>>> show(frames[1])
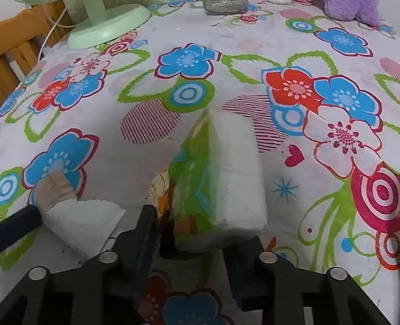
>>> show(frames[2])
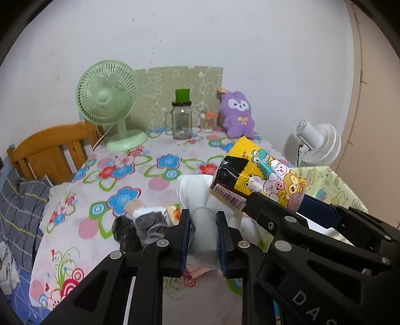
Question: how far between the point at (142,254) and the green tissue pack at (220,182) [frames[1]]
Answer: 4.1 cm

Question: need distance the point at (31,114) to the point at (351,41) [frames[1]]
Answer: 44.6 cm

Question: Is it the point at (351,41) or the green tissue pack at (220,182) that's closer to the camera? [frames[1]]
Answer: the green tissue pack at (220,182)

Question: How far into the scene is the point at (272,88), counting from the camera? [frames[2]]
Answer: 62.8 cm

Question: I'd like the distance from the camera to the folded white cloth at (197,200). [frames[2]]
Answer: 12.0 cm

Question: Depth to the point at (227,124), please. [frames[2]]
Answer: 58.9 cm

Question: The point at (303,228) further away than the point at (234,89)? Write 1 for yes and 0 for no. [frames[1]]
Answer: 0

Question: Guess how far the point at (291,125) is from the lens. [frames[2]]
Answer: 76.9 cm

